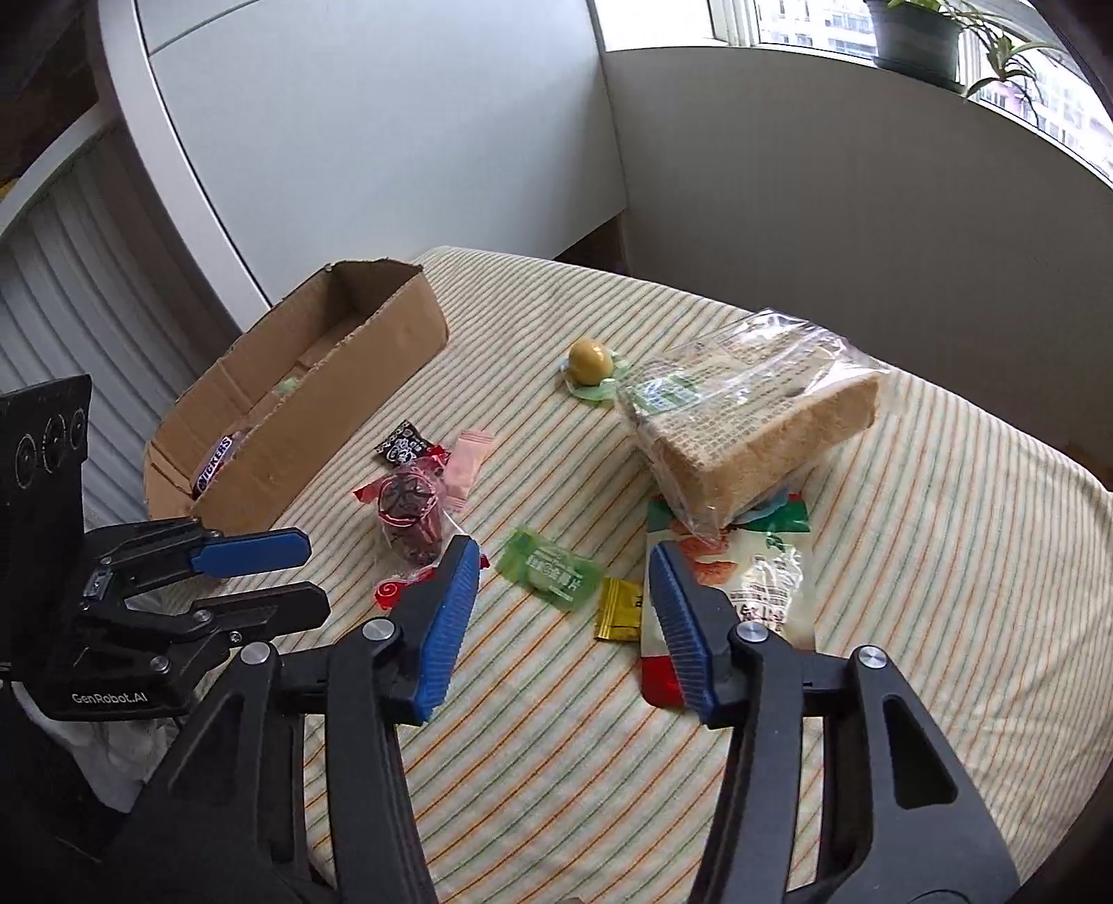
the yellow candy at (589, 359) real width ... 2.6 centimeters
